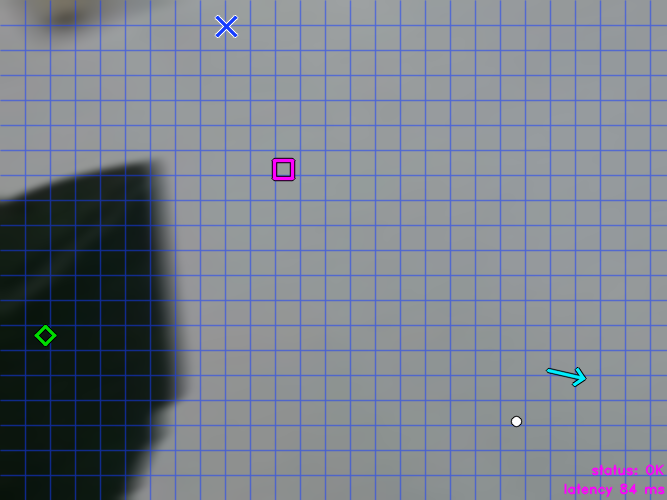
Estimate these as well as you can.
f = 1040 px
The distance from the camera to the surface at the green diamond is 7.4 centimeters.
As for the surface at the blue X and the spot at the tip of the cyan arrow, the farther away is the surface at the blue X.
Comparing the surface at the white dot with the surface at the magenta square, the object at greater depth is the surface at the magenta square.
